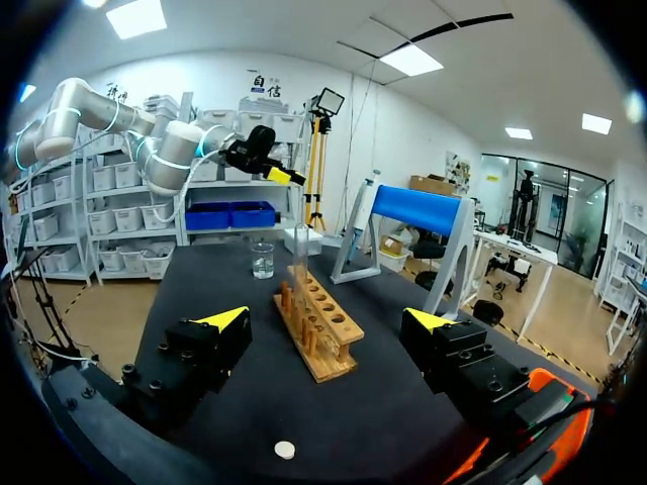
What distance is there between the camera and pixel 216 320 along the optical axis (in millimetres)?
78

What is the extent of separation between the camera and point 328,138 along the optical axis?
8.296 feet

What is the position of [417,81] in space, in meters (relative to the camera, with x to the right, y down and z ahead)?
(1.307, -2.278, 2.319)

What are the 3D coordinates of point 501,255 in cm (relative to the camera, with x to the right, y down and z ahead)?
(281.0, 30.6, 259.0)

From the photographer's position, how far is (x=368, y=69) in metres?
2.225

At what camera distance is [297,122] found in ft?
5.944

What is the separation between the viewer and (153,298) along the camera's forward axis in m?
1.345

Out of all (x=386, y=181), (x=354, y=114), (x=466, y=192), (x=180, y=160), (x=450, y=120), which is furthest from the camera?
(x=466, y=192)

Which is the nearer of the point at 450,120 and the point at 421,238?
the point at 421,238

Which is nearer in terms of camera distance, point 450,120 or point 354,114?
point 354,114

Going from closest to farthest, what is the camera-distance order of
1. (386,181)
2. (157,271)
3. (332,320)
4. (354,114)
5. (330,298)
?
(332,320), (330,298), (157,271), (354,114), (386,181)

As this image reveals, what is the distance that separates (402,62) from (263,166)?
8.828ft

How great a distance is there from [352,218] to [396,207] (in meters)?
0.139

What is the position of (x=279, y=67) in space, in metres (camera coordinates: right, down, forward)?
(-0.599, -2.085, 1.968)

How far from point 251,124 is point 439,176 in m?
3.468

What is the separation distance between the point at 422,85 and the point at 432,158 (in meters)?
1.486

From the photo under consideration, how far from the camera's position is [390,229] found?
3.356 m

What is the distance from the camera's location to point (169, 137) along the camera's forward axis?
342 mm

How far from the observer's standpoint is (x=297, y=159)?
2.243 metres

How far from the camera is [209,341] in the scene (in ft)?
0.204

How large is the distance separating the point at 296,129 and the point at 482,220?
430.2cm

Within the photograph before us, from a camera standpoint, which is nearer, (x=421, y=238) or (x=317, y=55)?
(x=317, y=55)

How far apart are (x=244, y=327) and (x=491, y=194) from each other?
6340mm
